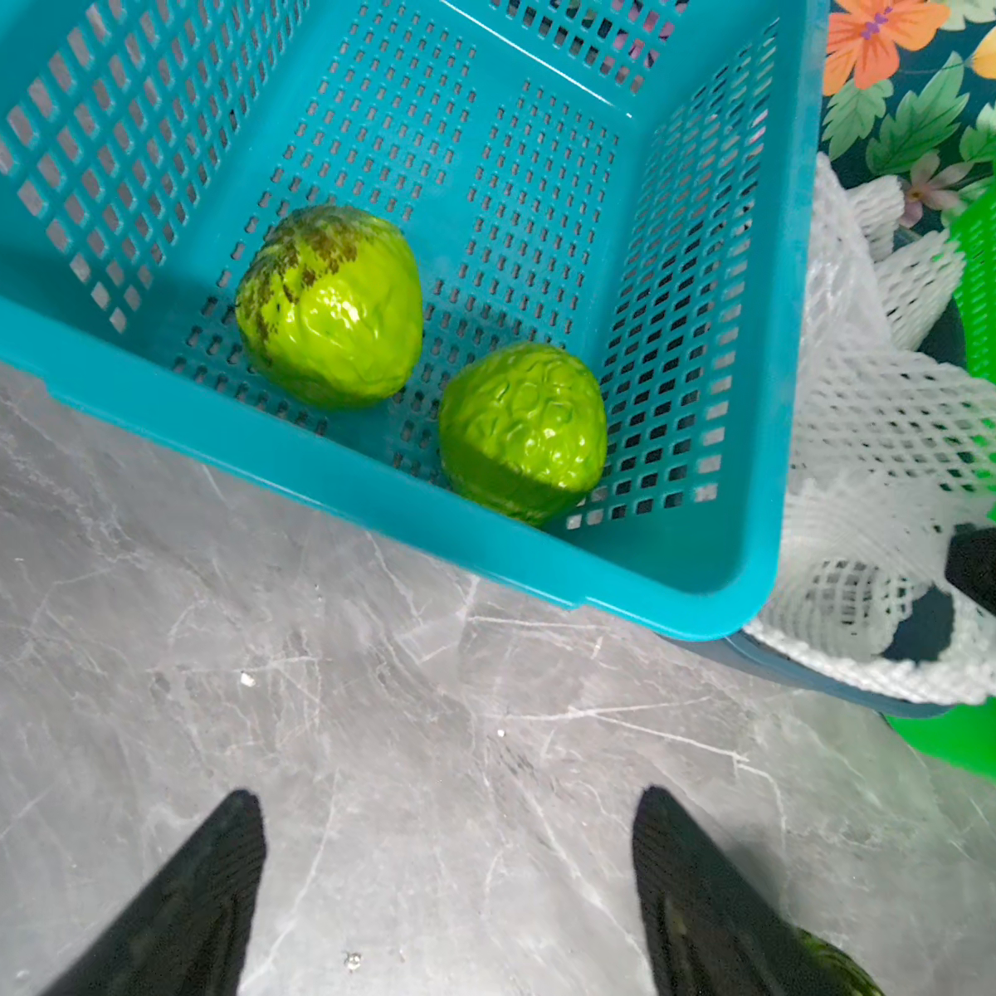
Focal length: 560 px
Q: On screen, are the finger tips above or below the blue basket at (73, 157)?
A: Below
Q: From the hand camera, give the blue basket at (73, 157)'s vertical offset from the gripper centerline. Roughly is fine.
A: Up 10 centimetres
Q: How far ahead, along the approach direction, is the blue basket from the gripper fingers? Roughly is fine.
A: 16 centimetres
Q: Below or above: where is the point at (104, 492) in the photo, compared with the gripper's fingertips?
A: Above
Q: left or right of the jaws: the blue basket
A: Left
